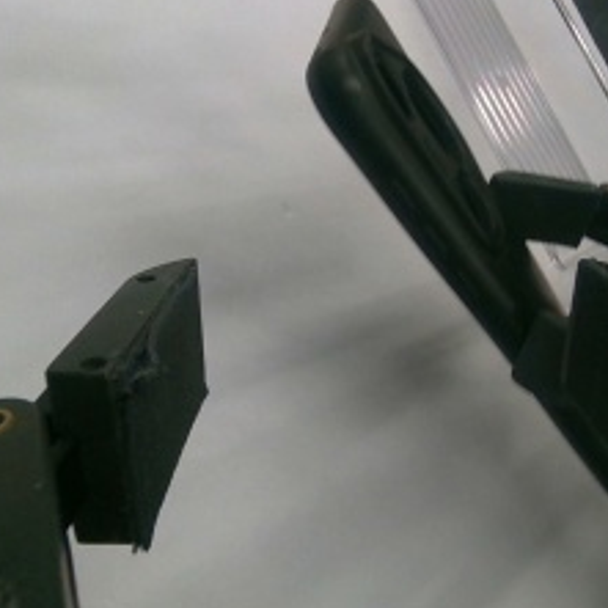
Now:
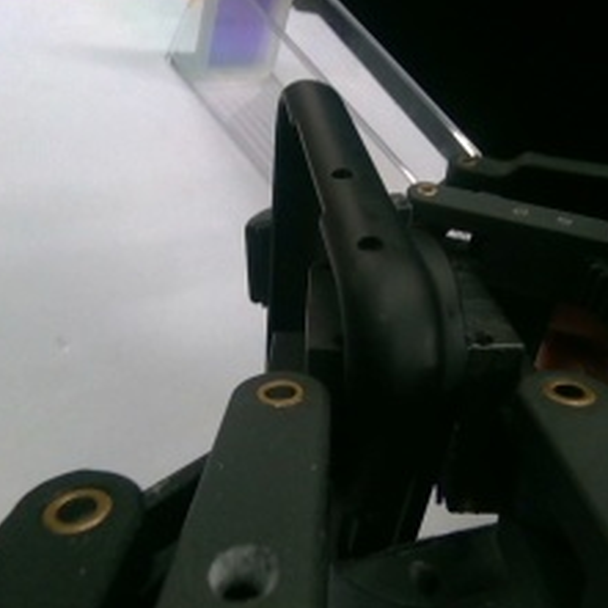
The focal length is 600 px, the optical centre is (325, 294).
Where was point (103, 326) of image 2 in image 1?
[318, 201]
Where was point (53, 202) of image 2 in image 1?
[280, 71]
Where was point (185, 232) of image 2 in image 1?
hidden
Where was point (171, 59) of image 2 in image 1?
out of view
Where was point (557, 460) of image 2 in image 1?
on the gripper
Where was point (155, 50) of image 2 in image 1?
out of view
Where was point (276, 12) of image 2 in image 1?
out of view
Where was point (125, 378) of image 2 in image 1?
[334, 253]
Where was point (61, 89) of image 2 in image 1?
out of view
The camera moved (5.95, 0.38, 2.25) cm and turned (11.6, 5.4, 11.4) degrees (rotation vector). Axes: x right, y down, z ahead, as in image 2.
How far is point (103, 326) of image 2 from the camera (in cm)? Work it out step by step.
Same point in image 1: (318, 201)
Lens distortion: small
With the camera's turn undone = (318, 201) rotated by (-11.6, -5.4, -11.4) degrees = (256, 331)
Parallax in x = 256 - 103 = 153 px
Pixels from centre = 256 - 325 = -69 px
Depth = (focal length * move right - pixels from centre * move ahead) / parallax = (600 * 5.95 - (-69) * 2.25) / 153 = (3570 - (-155.25)) / 153 = 3725.25 / 153 = 24.3 cm
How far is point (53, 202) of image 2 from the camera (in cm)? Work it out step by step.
Same point in image 1: (280, 71)
Lens distortion: small
With the camera's turn undone = (280, 71) rotated by (-11.6, -5.4, -11.4) degrees = (196, 216)
Parallax in x = 196 - 53 = 143 px
Pixels from centre = 196 - 325 = -129 px
Depth = (focal length * move right - pixels from centre * move ahead) / parallax = (600 * 5.95 - (-129) * 2.25) / 143 = (3570 - (-290.25)) / 143 = 3860.25 / 143 = 27.0 cm
